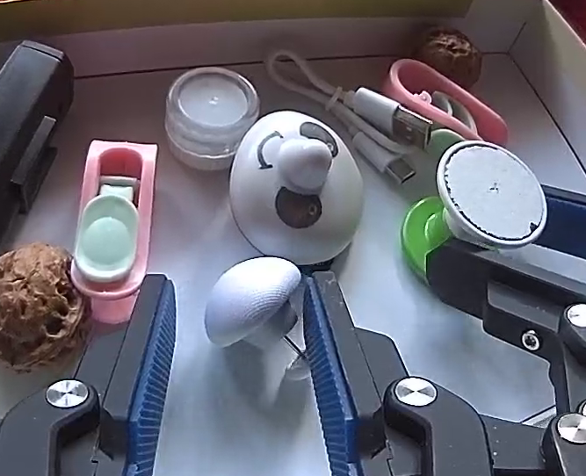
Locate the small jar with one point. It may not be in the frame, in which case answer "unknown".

(213,109)

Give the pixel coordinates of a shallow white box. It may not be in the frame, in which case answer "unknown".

(529,30)

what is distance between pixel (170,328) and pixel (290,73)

10.8 cm.

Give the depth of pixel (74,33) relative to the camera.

14.9 cm.

